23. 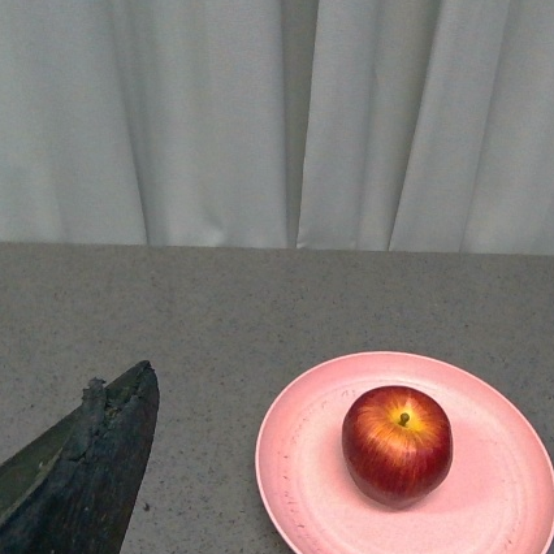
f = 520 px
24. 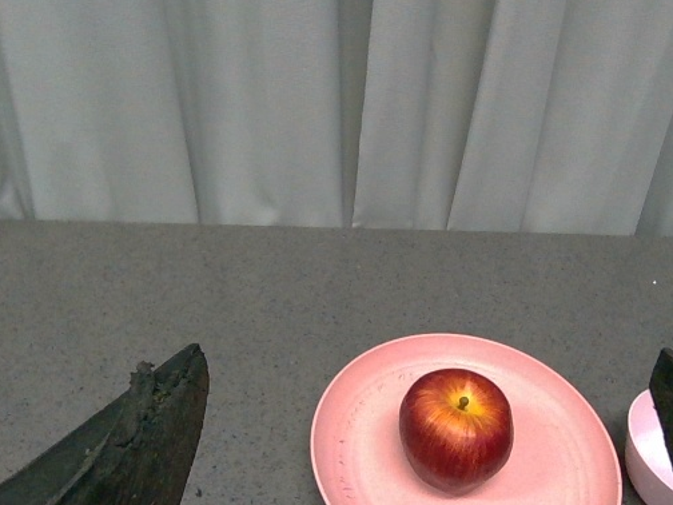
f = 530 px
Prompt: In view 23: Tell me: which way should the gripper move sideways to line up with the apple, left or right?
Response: right

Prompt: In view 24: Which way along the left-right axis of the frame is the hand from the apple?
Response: left

